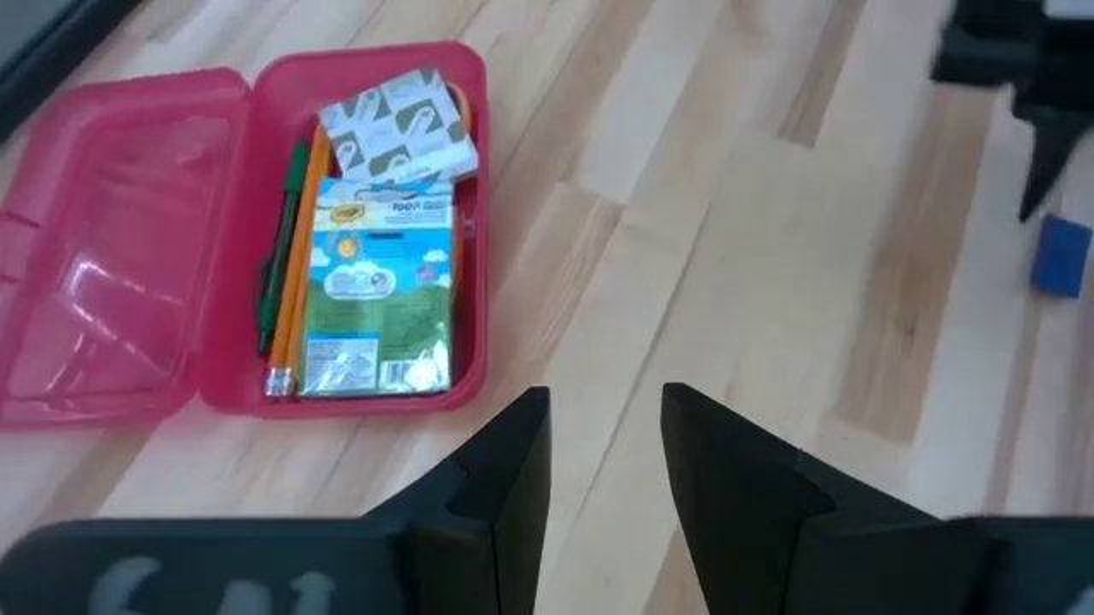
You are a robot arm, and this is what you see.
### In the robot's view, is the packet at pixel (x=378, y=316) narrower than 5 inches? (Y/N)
Y.

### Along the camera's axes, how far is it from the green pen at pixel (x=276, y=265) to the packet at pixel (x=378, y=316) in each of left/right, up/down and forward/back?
Right by 2.8 inches, then down by 1.1 inches, then back by 1.6 inches.

